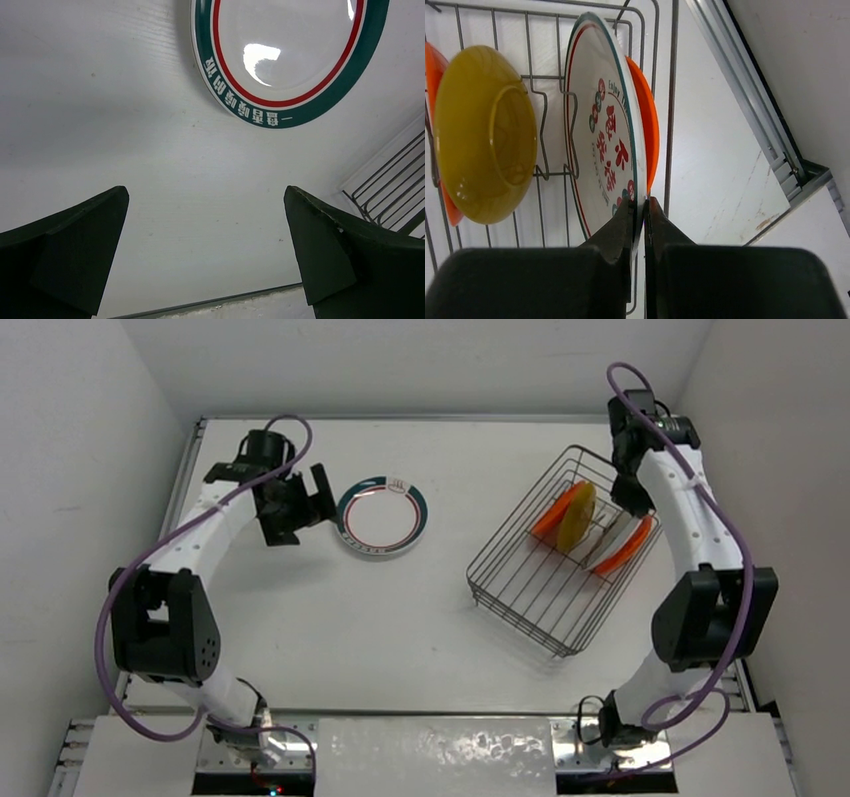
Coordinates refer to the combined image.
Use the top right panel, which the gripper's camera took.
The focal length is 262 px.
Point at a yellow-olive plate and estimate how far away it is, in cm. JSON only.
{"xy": [484, 132], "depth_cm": 18.6}
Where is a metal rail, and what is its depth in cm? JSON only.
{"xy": [750, 106], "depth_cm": 39.7}
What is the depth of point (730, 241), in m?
0.43
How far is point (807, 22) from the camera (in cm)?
28.6
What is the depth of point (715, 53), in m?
0.34
